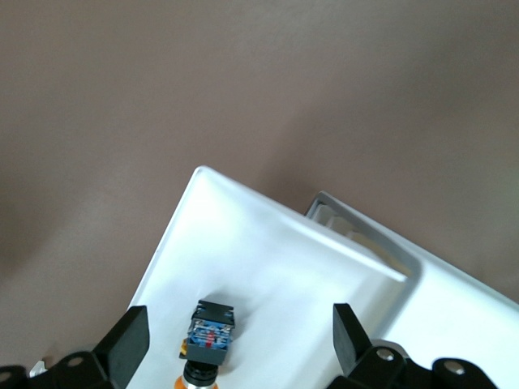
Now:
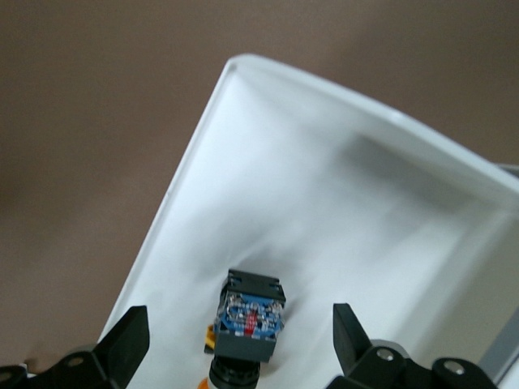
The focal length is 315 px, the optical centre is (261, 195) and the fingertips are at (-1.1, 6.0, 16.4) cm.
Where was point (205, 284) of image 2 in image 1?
[182, 310]
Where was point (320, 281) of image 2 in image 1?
[262, 310]
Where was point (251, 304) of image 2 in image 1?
[210, 326]
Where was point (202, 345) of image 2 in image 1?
[178, 353]
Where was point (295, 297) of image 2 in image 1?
[245, 320]
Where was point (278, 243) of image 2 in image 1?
[233, 283]
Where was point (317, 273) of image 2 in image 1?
[260, 304]
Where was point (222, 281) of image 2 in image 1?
[193, 308]
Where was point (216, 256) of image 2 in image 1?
[191, 290]
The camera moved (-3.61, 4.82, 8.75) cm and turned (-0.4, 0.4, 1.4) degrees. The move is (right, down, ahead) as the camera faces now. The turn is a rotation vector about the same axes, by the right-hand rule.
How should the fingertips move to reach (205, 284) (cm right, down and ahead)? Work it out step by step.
In image 1: (182, 310)
Lens distortion: small
Without the rotation = (182, 310) rotated by (0.4, -0.4, -1.4) degrees = (183, 310)
Shift in y = 310 − 284 = 26 px
Pixels from centre = 310 − 195 = 115 px
Depth = (focal length × move down − pixels from centre × move ahead) ÷ shift = (315 × 4.82 − 115 × 8.75) ÷ 26 = (1518.3 − 1006.25) ÷ 26 = 512.05 ÷ 26 = 19.7 cm
Right of the camera = (x − centre x) × depth ÷ focal length = (205 − 261) × 19.7 ÷ 315 = -3.5 cm
Down from the camera = (y − centre y) × depth ÷ focal length = (284 − 195) × 19.7 ÷ 315 = 5.6 cm
From the fingertips = (right, down, depth) − fingertips = (-3.5, 5.6, 19.7) − (-1.1, 6.0, 16.4) = (-2.4, -0.4, 3.3) cm
Between the fingers? no
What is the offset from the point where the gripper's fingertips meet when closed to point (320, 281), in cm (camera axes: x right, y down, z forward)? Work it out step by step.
In image 1: (262, 310)
Lens distortion: small
Without the rotation = (262, 310) rotated by (0.4, -0.4, -1.4) degrees = (263, 307)
Shift in x = 263 − 320 = -57 px
Pixels from centre = 263 − 261 = 2 px
Depth = (focal length × move right − pixels from centre × move ahead) ÷ shift = (315 × (-3.61) − 2 × 8.75) ÷ (-57) = (-1137.15 − 17.5) ÷ (-57) = -1154.65 ÷ (-57) = 20.3 cm
Right of the camera = (x − centre x) × depth ÷ focal length = (320 − 261) × 20.3 ÷ 315 = 3.8 cm
Down from the camera = (y − centre y) × depth ÷ focal length = (281 − 195) × 20.3 ÷ 315 = 5.5 cm
From the fingertips = (right, down, depth) − fingertips = (3.8, 5.5, 20.3) − (-1.1, 6.0, 16.4) = (4.9, -0.5, 3.9) cm
Between the fingers? no
